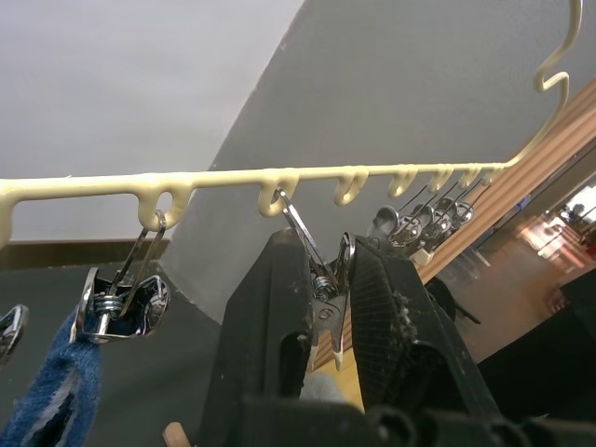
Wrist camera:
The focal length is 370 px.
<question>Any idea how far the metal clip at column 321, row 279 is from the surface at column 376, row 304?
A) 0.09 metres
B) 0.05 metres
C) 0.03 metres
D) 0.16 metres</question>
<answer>C</answer>
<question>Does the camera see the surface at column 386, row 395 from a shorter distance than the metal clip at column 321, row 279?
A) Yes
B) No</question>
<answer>A</answer>
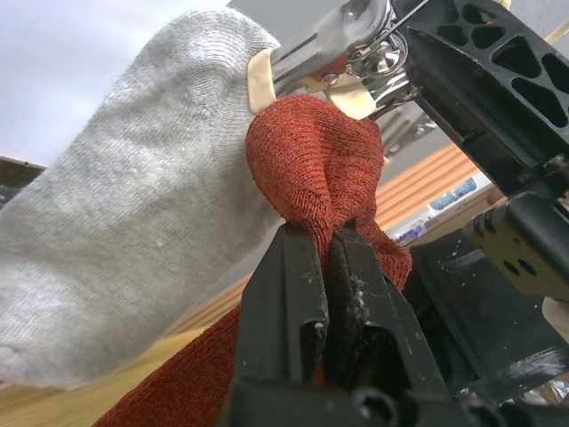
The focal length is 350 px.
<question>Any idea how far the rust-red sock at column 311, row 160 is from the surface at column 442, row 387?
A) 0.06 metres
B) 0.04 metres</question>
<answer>A</answer>
